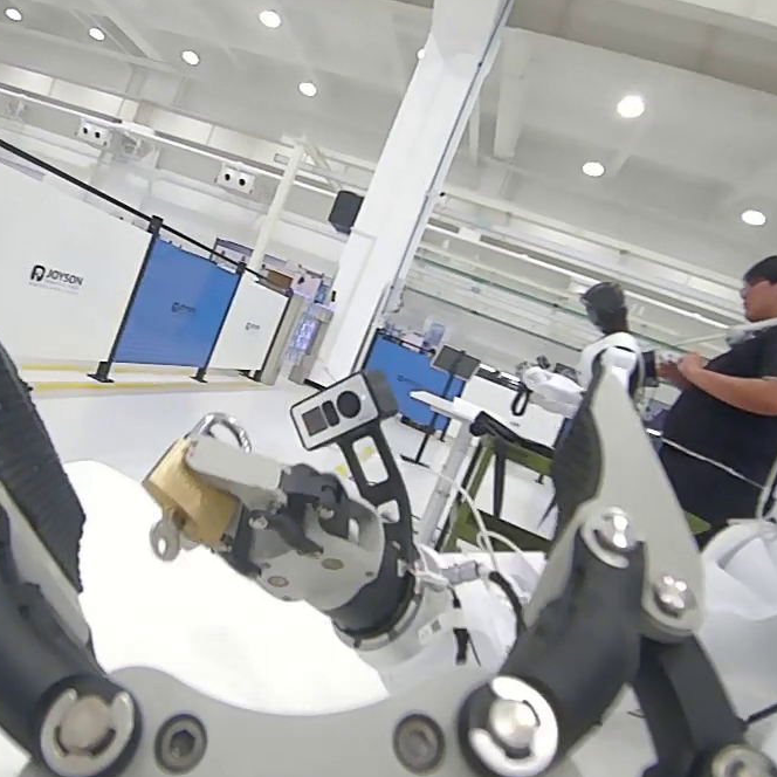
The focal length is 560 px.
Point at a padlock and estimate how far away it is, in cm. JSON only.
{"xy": [200, 509], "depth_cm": 26.2}
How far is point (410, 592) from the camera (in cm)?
32.1
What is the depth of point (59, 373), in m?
3.437
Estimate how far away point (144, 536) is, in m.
0.681
